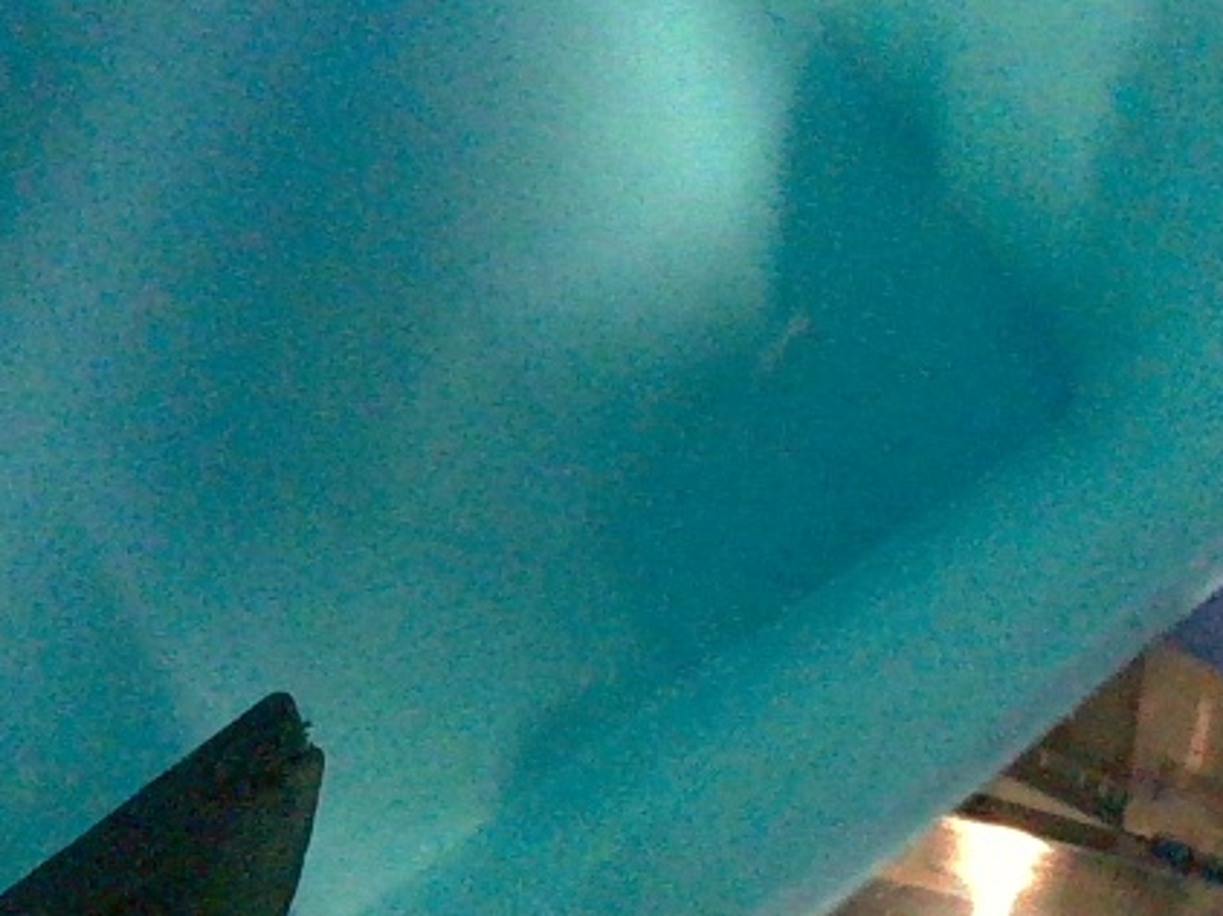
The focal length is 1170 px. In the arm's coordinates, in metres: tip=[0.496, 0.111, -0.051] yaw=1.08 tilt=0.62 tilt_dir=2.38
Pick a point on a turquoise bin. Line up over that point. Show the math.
Turquoise bin: at (644, 279)
Where the gripper would land: (641, 650)
Gap right in the picture ≈ 0.000 m
Gap up in the picture ≈ 0.064 m
Picture right, in the arm's axes = (cos(yaw), sin(yaw)) = (cos(1.08), sin(1.08)) = (0.471, 0.882)
Picture up, in the arm's axes = (-sin(yaw), cos(yaw)) = (-0.882, 0.471)
Move = gap right · picture right + gap up · picture up = 0.000 · (0.471, 0.882) + 0.064 · (-0.882, 0.471) = (-0.056, 0.030) m
Target = tip + move = (0.496, 0.111) + (-0.056, 0.030) = (0.440, 0.141) m
Distance to move = √((-0.056)² + 0.030²) = 0.064 m
Lined up to begin with (within 0.02 m)? 0.064 ≥ 0.02, so no
